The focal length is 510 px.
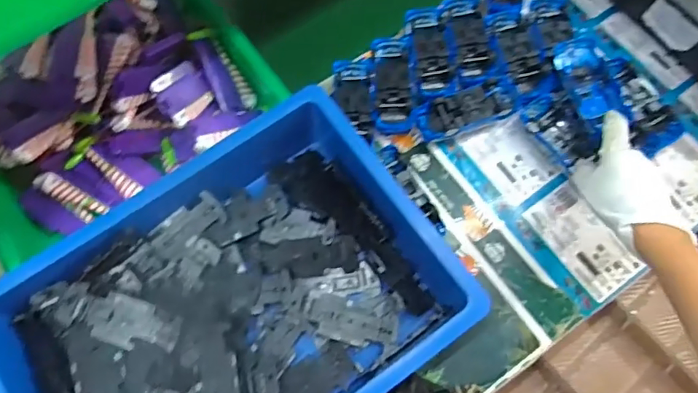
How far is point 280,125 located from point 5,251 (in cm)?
34.3

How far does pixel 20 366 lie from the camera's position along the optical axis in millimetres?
518

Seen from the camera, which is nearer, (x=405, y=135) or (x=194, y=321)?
(x=194, y=321)

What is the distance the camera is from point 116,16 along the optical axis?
25.67 inches

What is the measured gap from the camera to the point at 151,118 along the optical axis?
0.66 m

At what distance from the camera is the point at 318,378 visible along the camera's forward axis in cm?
57.9

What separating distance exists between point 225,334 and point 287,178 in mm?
204

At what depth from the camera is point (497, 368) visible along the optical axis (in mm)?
602

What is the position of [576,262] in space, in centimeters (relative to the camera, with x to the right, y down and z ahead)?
(27.7, 7.9, 63.7)

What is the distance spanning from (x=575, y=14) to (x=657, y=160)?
0.773 feet

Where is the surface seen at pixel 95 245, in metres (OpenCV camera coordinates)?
(-0.272, 0.052, 0.542)

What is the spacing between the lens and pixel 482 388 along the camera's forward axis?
0.59m

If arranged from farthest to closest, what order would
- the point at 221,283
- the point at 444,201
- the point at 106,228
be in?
the point at 444,201 → the point at 221,283 → the point at 106,228

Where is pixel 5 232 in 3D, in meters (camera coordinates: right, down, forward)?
(-0.390, 0.041, 0.569)

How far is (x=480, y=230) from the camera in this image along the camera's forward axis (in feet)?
2.14

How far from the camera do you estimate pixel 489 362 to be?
23.73 inches

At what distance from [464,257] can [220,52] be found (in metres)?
0.42

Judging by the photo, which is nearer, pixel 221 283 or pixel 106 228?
pixel 106 228

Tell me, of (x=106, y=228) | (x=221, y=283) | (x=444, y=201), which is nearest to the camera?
(x=106, y=228)

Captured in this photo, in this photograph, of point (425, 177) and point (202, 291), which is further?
point (425, 177)

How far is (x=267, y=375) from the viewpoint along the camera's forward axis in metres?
0.55

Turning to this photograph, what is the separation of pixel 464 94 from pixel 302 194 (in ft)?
0.82

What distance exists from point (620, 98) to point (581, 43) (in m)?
0.09
